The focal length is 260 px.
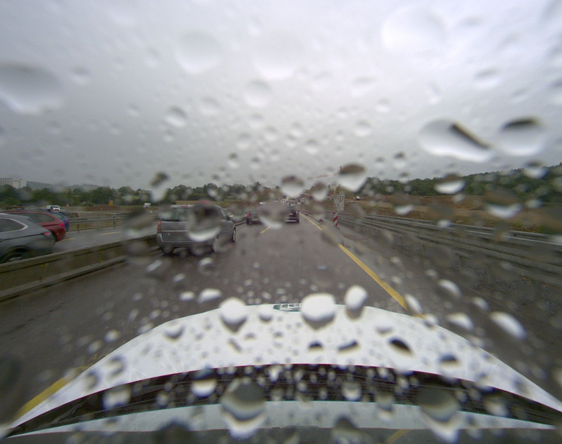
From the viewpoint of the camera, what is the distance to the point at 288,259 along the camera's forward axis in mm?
7619

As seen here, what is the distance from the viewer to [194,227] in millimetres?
7582

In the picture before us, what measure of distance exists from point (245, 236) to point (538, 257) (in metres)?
11.2

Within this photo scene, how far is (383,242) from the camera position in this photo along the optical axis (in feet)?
35.9

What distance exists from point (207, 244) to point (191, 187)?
1.71 meters

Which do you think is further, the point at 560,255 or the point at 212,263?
the point at 212,263

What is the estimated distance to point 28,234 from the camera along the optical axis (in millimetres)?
5902

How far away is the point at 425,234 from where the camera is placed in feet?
25.9

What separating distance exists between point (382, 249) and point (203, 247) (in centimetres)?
598

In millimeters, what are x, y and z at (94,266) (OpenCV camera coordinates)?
(-4422, 1013, 6488)

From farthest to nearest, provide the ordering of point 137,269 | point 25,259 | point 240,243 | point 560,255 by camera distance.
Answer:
point 240,243
point 137,269
point 25,259
point 560,255

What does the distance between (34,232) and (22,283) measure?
3.06 feet

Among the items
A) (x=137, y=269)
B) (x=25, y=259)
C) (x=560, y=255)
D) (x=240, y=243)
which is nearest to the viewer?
(x=560, y=255)

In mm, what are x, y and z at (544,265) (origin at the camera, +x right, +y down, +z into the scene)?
(3991, 640, 3878)

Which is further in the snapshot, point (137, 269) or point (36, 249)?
point (137, 269)

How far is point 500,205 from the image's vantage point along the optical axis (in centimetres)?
3691

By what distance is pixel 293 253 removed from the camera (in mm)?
8408

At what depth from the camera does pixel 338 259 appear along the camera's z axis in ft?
58.3

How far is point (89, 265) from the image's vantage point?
6473 mm

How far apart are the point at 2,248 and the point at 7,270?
3.53 feet

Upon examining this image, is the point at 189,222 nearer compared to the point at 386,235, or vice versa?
the point at 189,222

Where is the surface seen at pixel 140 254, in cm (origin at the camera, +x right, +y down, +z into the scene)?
(-434, 97, 836)

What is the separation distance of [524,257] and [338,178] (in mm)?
13868
